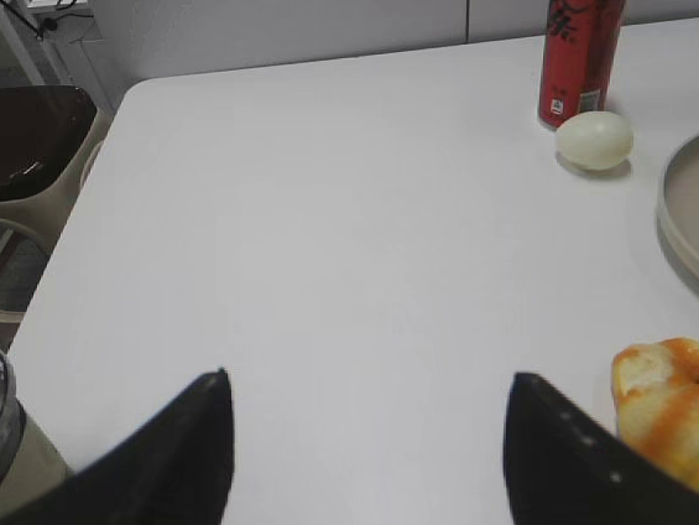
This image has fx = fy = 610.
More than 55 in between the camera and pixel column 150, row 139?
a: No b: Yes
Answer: a: No
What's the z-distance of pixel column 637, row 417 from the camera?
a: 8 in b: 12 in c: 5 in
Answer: b: 12 in
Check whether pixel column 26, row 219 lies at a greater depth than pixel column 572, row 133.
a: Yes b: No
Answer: a: Yes
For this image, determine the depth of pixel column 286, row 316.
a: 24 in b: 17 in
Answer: b: 17 in
